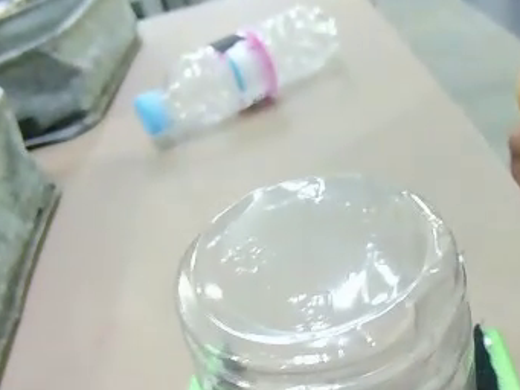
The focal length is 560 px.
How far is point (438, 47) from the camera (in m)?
2.761
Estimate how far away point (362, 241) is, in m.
0.111
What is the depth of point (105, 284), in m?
0.279
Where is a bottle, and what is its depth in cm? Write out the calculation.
Location: (241, 70)
Edge pixels: (222, 39), (253, 104)
Span in pixels = √((253 - 222)² + (104 - 39)²) = 72 px
True span ≈ 5.4 cm
Distance from the camera = focal length · true span / span in pixels = 560 · 5.4 / 72 = 42.0 cm
